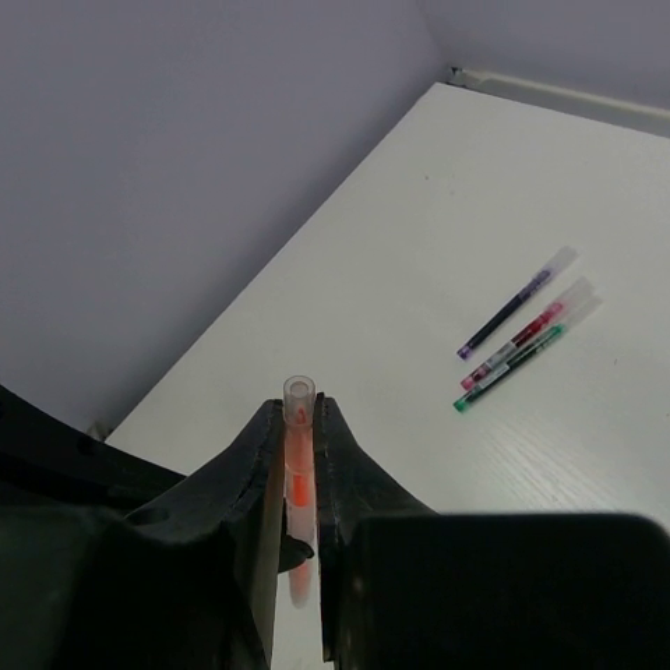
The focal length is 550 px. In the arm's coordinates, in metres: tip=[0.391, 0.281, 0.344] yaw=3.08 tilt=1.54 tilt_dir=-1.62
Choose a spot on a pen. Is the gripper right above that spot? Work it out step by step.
Pen: at (564, 257)
Where the gripper would land: (578, 617)
Gap right in the image ≈ 0.073 m, after correcting for the viewing angle (in raw pixels, the point is left of the landing spot)
Gap up in the image ≈ 0.290 m
Image right, in the arm's axes = (cos(yaw), sin(yaw)) = (cos(3.08), sin(3.08)) = (-0.998, 0.062)
Image up, in the arm's axes = (-sin(yaw), cos(yaw)) = (-0.062, -0.998)
Move = gap right × image right + gap up × image up = 0.073 × (-0.998, 0.062) + 0.290 × (-0.062, -0.998) = (-0.091, -0.285) m
Goal = tip + move = (0.391, 0.281) + (-0.091, -0.285) = (0.300, -0.004) m
Length of the move = √((-0.091)² + (-0.285)²) = 0.299 m
Lined up (within 0.02 m)? 0.299 ≥ 0.02, so no
